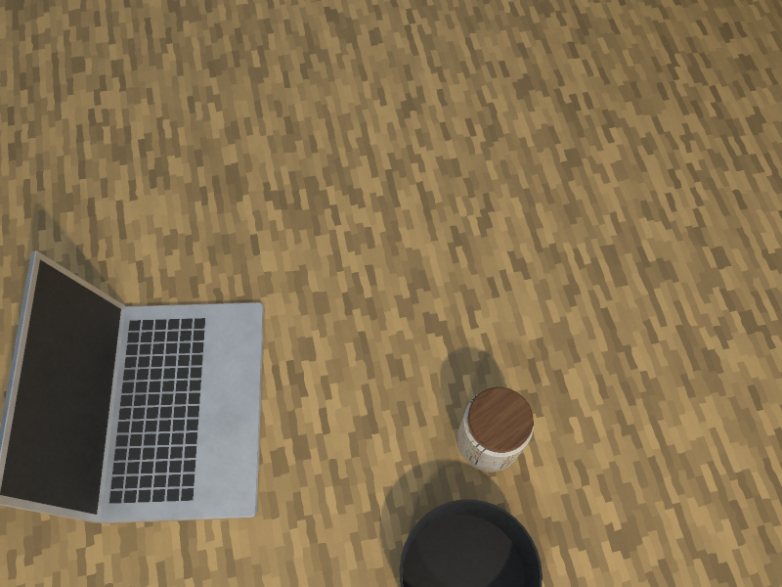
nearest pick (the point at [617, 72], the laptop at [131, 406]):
the laptop at [131, 406]
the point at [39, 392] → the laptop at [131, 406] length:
6.2 inches
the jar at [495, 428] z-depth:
37.3 inches
